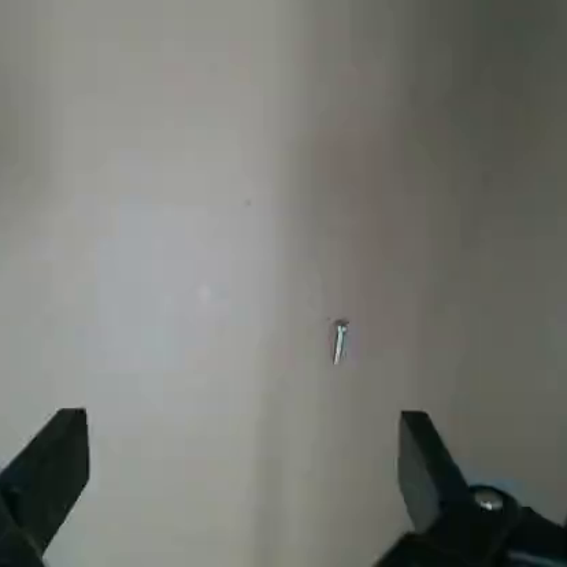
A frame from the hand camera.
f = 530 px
> How much approach distance remains between the fingertips and the long screw at [338, 343]? Use inches.
About 10.1 in.
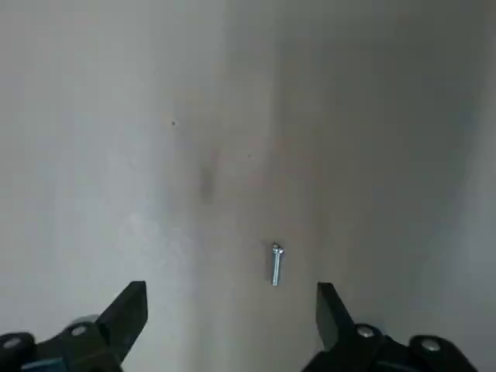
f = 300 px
> How much approach distance remains between the fingertips and the long screw at [277, 263]? Use inches.
About 2.9 in.
